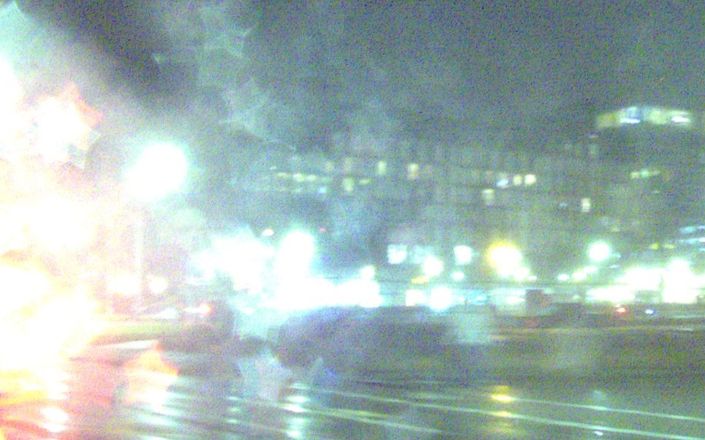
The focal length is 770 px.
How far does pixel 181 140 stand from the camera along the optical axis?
64.6 ft

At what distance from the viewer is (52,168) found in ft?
43.5

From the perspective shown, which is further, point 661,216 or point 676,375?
point 661,216

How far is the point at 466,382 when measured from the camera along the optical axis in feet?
51.4

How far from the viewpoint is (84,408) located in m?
10.6

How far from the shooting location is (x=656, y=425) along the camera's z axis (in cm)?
984

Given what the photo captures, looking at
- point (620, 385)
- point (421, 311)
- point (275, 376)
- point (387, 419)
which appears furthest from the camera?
point (421, 311)

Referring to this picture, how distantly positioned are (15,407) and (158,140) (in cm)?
1019

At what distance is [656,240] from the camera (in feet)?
220

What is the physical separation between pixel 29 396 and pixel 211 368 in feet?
19.4

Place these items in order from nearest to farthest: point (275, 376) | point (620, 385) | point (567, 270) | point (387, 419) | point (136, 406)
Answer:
point (387, 419) < point (136, 406) < point (275, 376) < point (620, 385) < point (567, 270)

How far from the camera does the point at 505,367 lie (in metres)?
16.4

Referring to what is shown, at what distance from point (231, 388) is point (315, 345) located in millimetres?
5668

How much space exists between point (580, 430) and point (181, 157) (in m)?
13.2

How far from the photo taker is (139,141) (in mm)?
19566

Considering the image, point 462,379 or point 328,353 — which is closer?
point 462,379

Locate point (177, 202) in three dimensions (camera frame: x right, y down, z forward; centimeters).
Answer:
(-453, -44, 1982)

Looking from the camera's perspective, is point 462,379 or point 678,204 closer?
point 462,379

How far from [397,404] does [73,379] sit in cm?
582

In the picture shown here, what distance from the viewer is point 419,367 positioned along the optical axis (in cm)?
1616

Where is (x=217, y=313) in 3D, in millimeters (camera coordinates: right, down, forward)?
(-4032, 2687, 22767)

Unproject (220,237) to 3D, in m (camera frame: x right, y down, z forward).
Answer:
(-3.50, 0.45, 20.44)

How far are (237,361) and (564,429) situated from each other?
11193 mm
